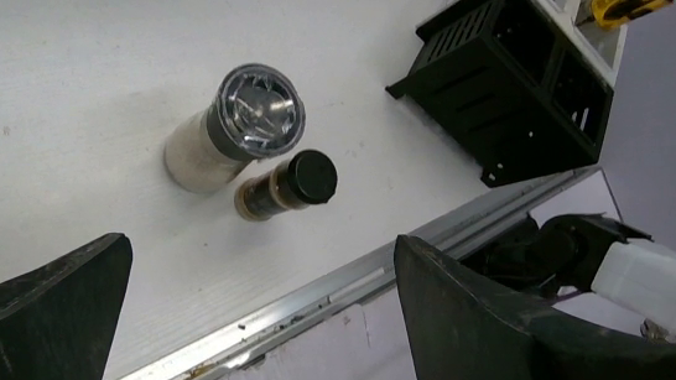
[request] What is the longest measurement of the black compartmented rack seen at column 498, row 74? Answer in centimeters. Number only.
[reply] 22.5
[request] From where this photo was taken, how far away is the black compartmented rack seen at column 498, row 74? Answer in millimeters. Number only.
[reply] 457
